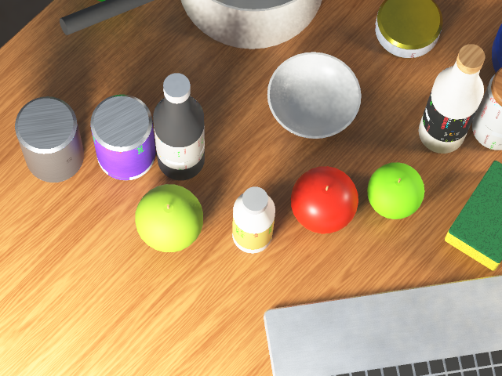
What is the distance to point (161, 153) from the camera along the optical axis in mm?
1777

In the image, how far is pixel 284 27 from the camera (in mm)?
1860

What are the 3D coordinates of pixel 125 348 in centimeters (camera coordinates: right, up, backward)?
(-15.2, -19.4, -176.7)

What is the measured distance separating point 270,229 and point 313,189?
72 mm

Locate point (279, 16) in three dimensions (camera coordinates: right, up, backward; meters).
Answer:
(0.036, 0.214, -1.823)

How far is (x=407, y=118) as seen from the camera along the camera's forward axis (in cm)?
187.6

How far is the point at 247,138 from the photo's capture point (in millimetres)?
1862

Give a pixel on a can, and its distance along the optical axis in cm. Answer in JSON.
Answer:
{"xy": [123, 137], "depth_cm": 174.0}

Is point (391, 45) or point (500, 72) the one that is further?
point (391, 45)

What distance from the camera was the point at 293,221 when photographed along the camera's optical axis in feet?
5.991

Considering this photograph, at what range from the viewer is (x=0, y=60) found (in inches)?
74.40

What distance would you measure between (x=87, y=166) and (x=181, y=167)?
131 millimetres

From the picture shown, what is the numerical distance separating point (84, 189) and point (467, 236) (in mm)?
479

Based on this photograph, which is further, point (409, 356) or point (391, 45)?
point (391, 45)

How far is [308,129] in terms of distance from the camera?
6.101 feet

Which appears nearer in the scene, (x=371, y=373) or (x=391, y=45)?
(x=371, y=373)

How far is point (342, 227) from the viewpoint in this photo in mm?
1785

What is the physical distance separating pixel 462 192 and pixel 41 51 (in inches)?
22.51
